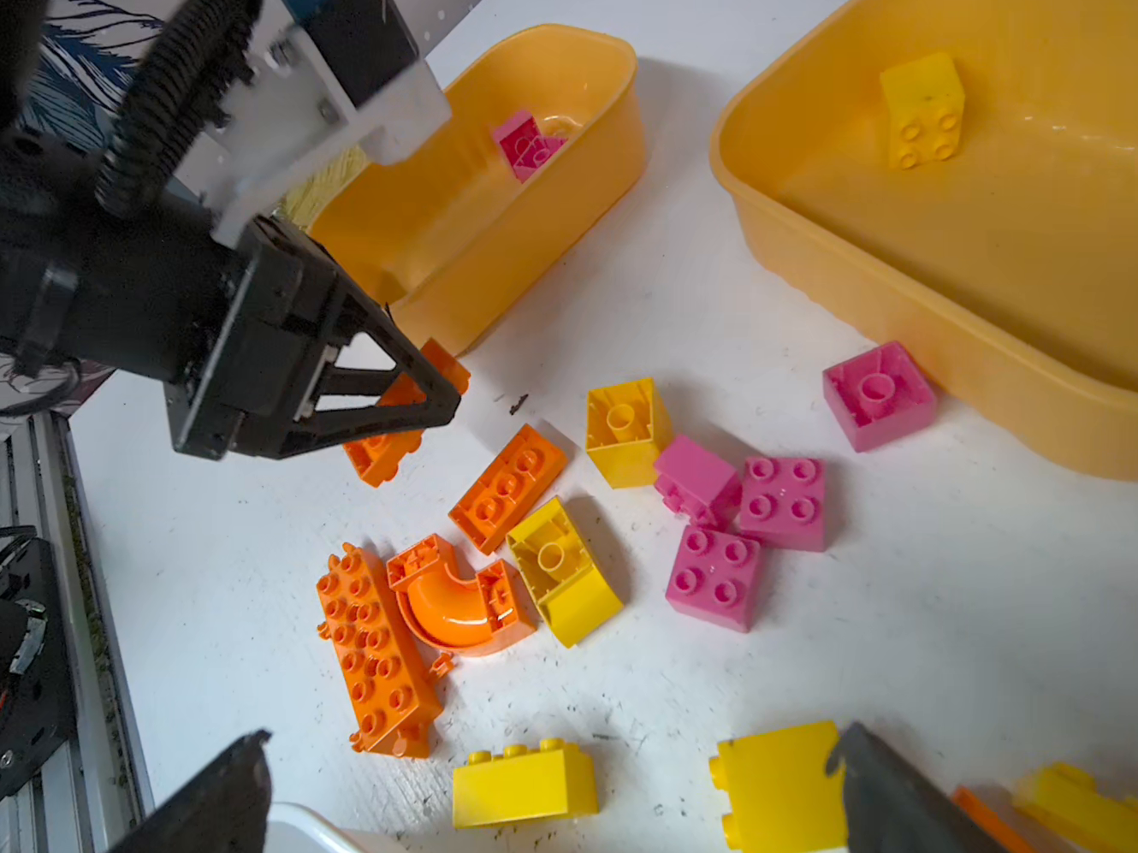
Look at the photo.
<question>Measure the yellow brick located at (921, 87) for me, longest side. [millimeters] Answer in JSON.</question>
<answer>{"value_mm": 49}</answer>
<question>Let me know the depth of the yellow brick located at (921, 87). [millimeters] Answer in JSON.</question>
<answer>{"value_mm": 289}</answer>
